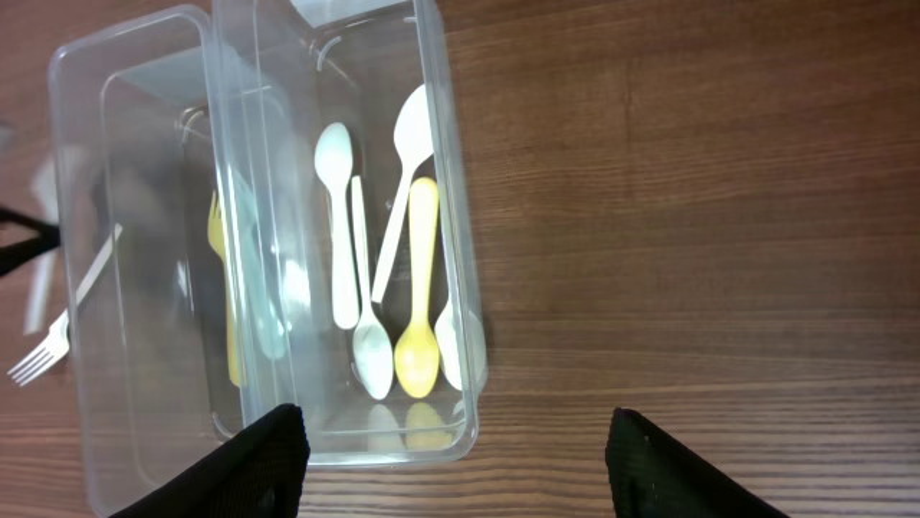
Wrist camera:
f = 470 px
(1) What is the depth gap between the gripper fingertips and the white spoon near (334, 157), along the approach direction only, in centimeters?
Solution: 29.0 centimeters
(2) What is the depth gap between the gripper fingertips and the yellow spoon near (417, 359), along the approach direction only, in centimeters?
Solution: 20.4 centimeters
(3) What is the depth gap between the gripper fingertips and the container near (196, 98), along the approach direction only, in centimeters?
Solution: 33.3 centimeters
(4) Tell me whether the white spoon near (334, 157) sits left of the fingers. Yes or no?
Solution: Yes
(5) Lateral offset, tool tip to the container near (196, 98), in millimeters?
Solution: 219 millimeters to the left
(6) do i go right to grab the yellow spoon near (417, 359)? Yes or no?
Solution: No
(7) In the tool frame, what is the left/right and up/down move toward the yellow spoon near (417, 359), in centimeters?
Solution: 2.9 centimeters to the left, then 13.5 centimeters down
